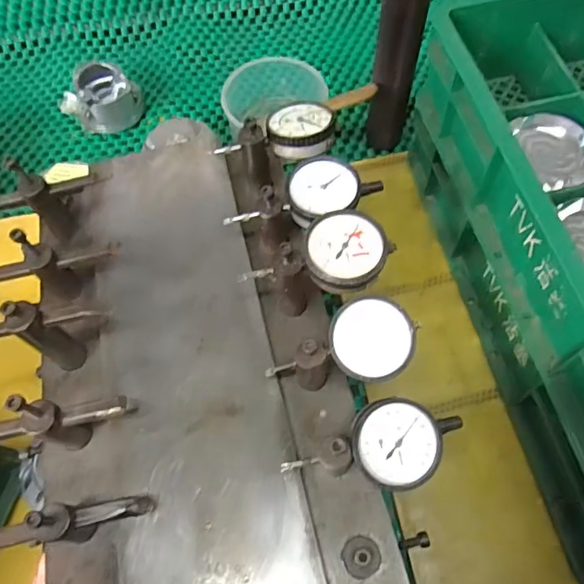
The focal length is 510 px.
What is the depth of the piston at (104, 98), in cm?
69.0
